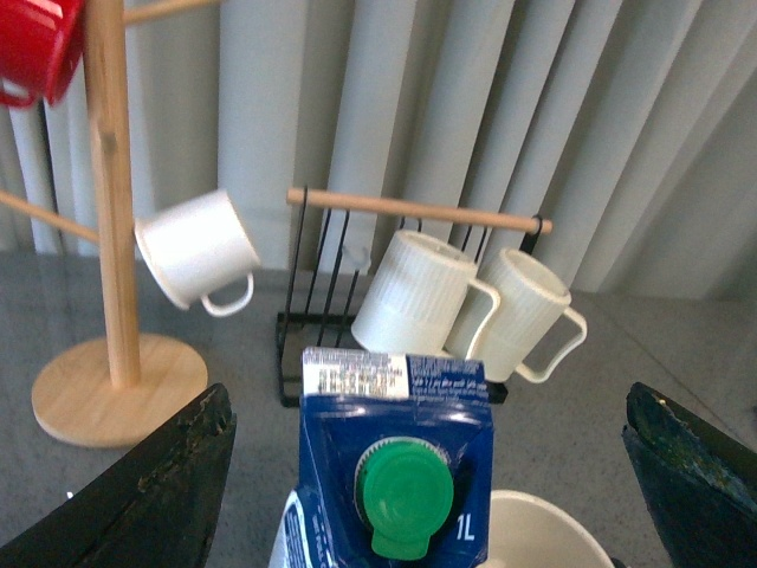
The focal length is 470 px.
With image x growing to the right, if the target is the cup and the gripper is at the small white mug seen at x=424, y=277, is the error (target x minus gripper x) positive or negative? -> negative
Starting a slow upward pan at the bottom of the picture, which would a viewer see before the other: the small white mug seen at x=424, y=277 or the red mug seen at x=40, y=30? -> the small white mug
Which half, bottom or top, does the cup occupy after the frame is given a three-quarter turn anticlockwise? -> top
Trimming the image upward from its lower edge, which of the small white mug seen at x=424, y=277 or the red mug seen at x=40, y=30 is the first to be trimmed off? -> the small white mug
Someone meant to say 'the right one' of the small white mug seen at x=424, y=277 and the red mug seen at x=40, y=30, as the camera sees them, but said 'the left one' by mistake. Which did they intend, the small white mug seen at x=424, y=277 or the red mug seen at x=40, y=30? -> the small white mug
